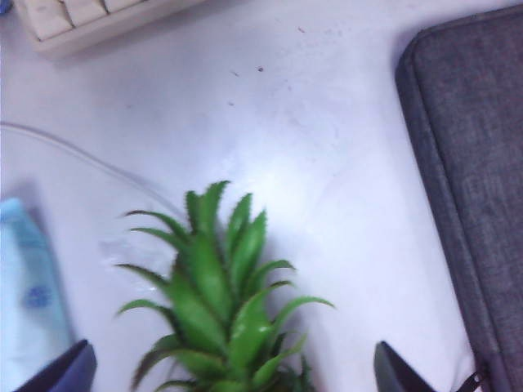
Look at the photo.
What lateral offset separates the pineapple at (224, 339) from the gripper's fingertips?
left by 1.2 cm

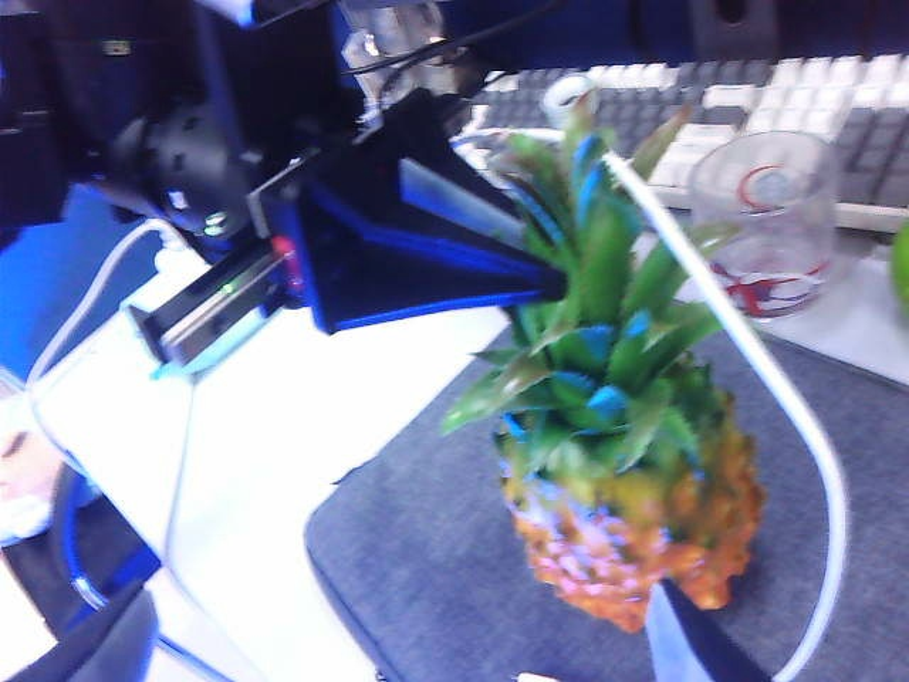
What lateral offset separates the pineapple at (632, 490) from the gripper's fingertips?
right by 6.6 cm

